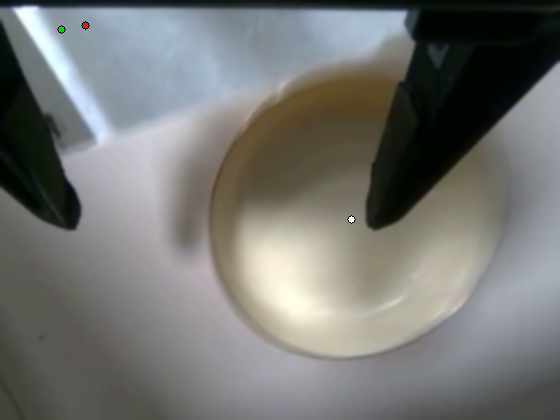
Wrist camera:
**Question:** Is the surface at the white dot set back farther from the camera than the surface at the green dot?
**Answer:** no

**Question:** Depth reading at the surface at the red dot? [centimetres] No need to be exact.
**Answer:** 53 cm

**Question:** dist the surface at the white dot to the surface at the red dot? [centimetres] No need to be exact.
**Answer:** 54 cm

